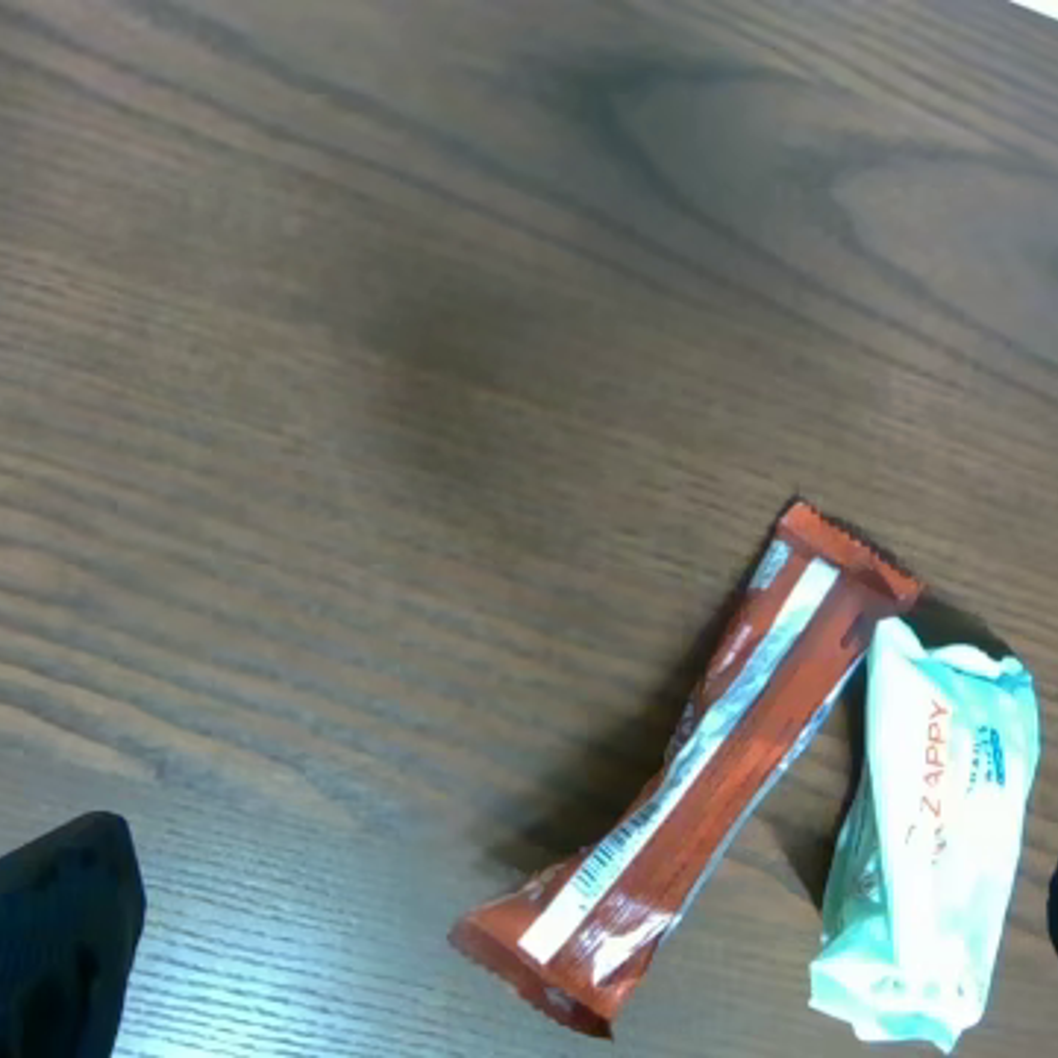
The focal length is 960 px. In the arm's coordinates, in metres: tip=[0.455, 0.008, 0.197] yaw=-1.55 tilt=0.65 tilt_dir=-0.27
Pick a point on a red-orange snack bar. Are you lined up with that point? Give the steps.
Red-orange snack bar: at (565, 938)
Where the gripper would land if it went straight down: (450, 749)
Error right in the picture: about 0.030 m
Error up in the picture: about -0.049 m
Picture right, in the arm's axes = (cos(yaw), sin(yaw)) = (cos(-1.55), sin(-1.55)) = (0.021, -1.000)
Picture up, in the arm's axes = (-sin(yaw), cos(yaw)) = (1.000, 0.021)
Move = error right * picture right + error up * picture up = 0.030 * (0.021, -1.000) + (-0.049) * (1.000, 0.021) = (-0.048, -0.031) m
Target = tip + move = (0.455, 0.008) + (-0.048, -0.031) = (0.407, -0.023) m
Length of the move = sqrt((-0.048)^2 + (-0.031)^2) = 0.057 m
Lined up (within 0.02 m)? 0.057 >= 0.02, so no
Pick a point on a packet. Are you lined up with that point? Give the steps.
Packet: at (924, 868)
Where the gripper would land if it went straight down: (450, 749)
Error right in the picture: about 0.128 m
Error up in the picture: about -0.031 m
Picture right, in the arm's axes = (cos(yaw), sin(yaw)) = (cos(-1.55), sin(-1.55)) = (0.021, -1.000)
Picture up, in the arm's axes = (-sin(yaw), cos(yaw)) = (1.000, 0.021)
Move = error right * picture right + error up * picture up = 0.128 * (0.021, -1.000) + (-0.031) * (1.000, 0.021) = (-0.028, -0.129) m
Target = tip + move = (0.455, 0.008) + (-0.028, -0.129) = (0.427, -0.121) m
Length of the move = sqrt((-0.028)^2 + (-0.129)^2) = 0.132 m
Lined up (within 0.02 m)? 0.132 >= 0.02, so no
